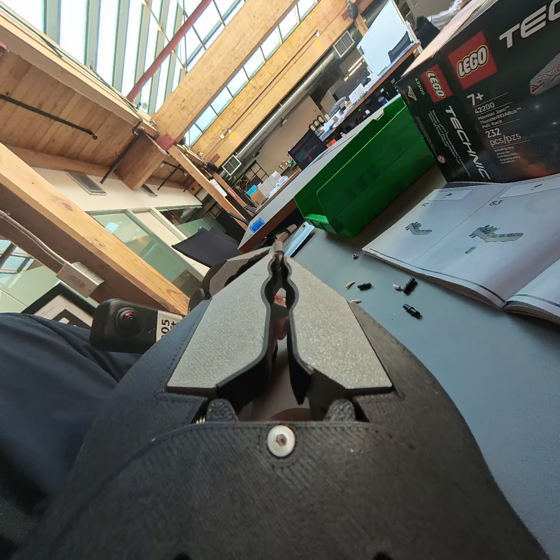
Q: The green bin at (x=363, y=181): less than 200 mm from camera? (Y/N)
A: N
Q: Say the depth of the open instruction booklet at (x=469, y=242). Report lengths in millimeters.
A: around 203 mm
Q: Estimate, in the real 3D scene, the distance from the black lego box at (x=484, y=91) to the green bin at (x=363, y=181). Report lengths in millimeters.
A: around 186 mm
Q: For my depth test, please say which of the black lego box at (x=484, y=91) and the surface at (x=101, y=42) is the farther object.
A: the surface at (x=101, y=42)
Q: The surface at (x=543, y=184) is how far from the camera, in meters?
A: around 0.192 m
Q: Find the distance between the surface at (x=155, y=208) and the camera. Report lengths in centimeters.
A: around 497.0 cm
